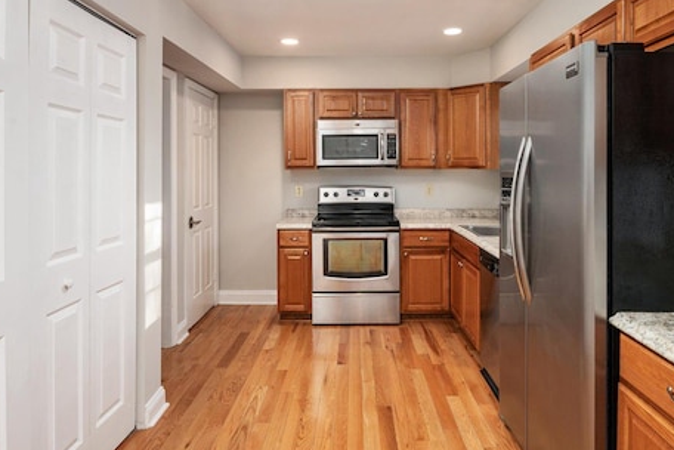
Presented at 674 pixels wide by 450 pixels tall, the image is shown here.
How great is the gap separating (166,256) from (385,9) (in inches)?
95.7

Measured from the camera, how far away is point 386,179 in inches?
243

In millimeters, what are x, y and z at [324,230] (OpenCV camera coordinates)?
(-108, 49, 5489)

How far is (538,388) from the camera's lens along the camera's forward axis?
2458 mm

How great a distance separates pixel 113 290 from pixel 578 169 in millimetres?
2048

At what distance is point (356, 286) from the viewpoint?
5.48 meters

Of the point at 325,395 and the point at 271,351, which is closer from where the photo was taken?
the point at 325,395

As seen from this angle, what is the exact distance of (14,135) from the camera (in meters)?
1.99

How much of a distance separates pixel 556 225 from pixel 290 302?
3693mm

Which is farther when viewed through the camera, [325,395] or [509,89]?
[325,395]

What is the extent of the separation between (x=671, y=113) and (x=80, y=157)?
7.02 ft

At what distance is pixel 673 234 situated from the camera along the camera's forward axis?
74.8 inches

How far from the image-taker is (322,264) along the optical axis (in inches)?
217

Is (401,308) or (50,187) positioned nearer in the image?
(50,187)

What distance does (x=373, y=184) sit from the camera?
20.3ft

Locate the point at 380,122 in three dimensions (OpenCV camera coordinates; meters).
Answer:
(0.41, -0.96, 5.82)

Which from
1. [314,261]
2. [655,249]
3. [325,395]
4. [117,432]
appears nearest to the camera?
[655,249]

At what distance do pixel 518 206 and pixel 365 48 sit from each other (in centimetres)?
333

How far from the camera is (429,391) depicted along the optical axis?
12.1ft

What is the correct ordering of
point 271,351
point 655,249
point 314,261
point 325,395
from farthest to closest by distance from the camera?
point 314,261, point 271,351, point 325,395, point 655,249

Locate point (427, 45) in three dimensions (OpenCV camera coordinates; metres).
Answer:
(0.78, -1.54, 5.36)

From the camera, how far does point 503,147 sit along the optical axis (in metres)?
3.08

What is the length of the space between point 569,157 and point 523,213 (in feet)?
1.59
